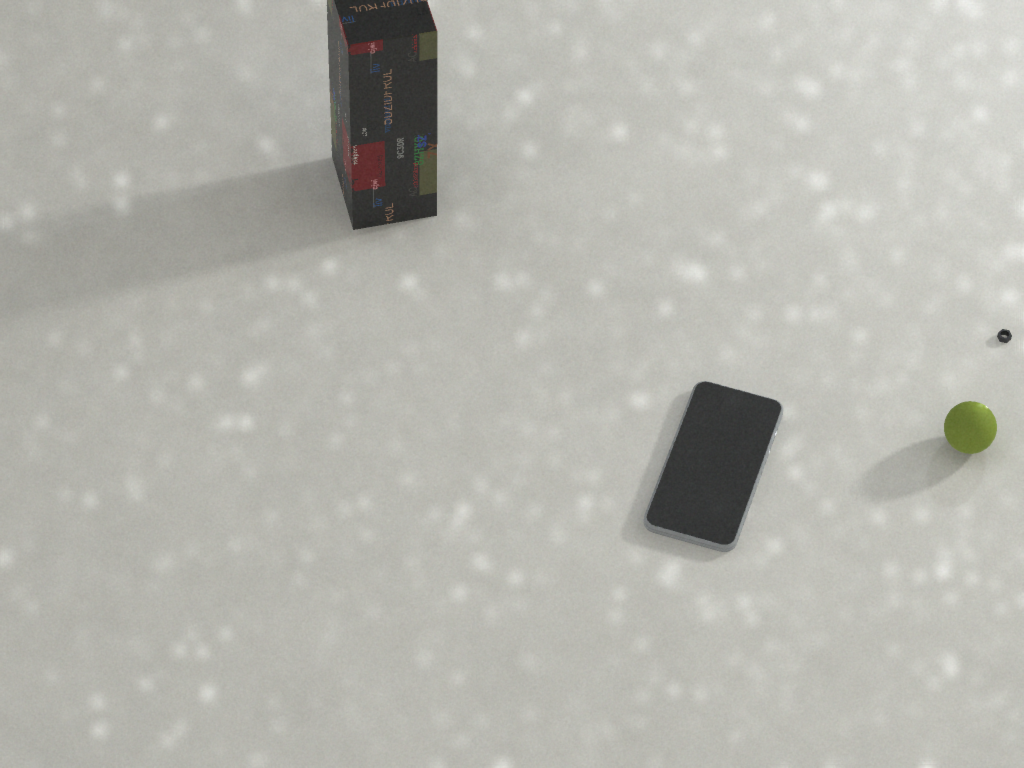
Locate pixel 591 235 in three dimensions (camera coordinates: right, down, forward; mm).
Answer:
(64, -119, 2500)

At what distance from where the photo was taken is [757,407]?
2.383 meters

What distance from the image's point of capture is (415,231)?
2499 mm

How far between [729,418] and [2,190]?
61.9 centimetres

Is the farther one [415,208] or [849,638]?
[415,208]

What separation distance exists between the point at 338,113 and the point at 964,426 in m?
0.547

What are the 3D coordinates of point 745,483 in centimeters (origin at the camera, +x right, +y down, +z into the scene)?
(17.4, 7.4, 233.8)

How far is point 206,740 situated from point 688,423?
0.448 m

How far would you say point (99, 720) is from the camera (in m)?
2.205

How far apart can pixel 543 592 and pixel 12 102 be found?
651mm

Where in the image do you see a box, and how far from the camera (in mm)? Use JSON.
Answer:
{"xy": [384, 108], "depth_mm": 2398}

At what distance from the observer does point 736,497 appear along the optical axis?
7.642 ft

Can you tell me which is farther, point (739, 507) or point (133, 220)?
point (133, 220)

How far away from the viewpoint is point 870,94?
102.55 inches

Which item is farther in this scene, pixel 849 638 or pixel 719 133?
pixel 719 133

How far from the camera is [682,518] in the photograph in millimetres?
2316

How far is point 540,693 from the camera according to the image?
7.306 ft

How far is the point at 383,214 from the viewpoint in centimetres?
249.2
